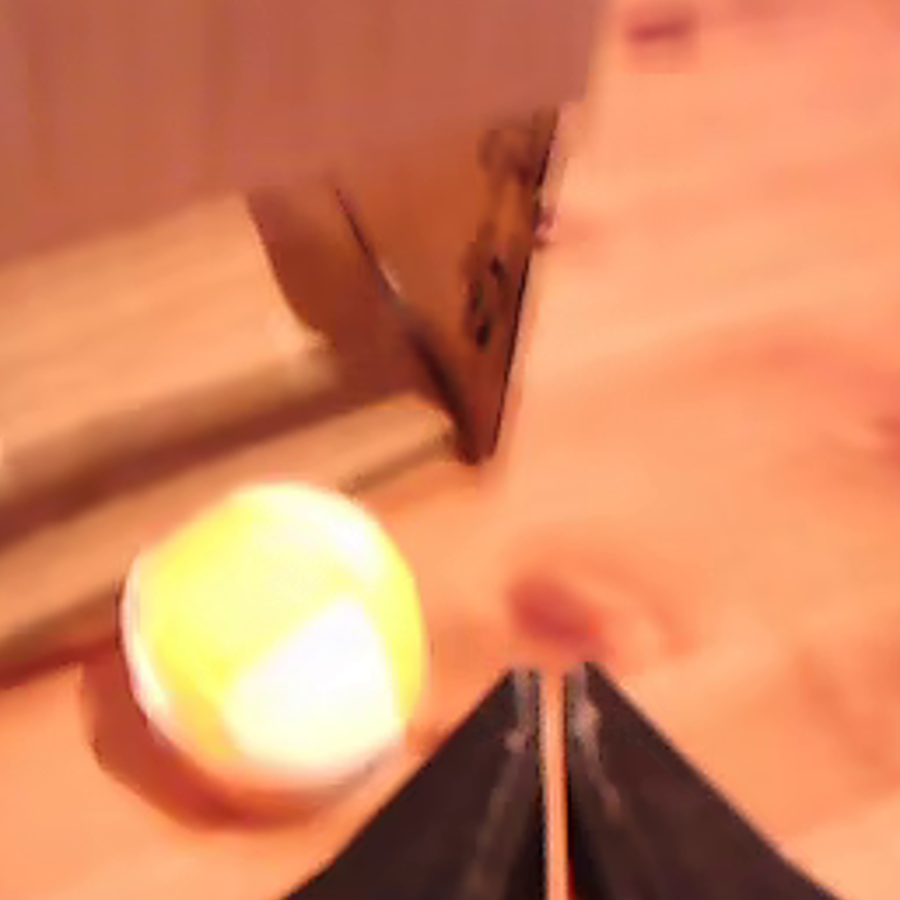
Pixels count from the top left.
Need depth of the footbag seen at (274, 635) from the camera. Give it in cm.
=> 29.0
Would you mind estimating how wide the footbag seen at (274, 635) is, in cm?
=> 5.8
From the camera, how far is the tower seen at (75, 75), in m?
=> 0.238
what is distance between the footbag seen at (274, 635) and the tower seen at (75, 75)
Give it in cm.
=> 10.9
